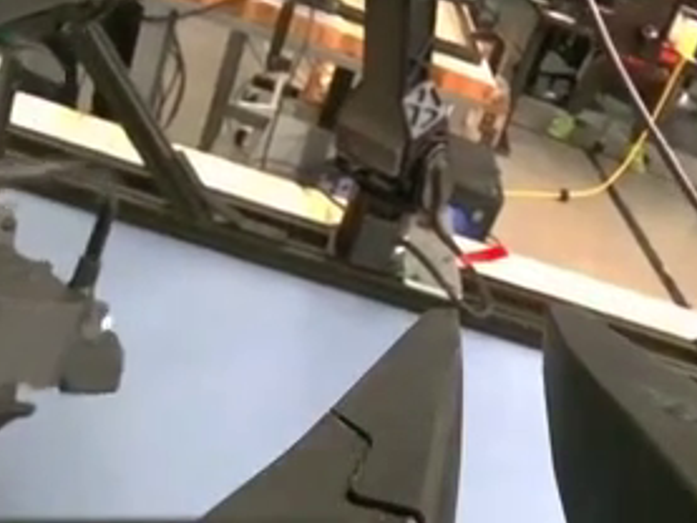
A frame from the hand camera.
pixel (386, 290) camera range: 65.1cm
3D distance between pixel (411, 86) and pixel (202, 64): 174.9cm
pixel (1, 313) observed depth: 26.4cm
depth margin pixel (534, 225) over pixel (202, 64): 109.3cm
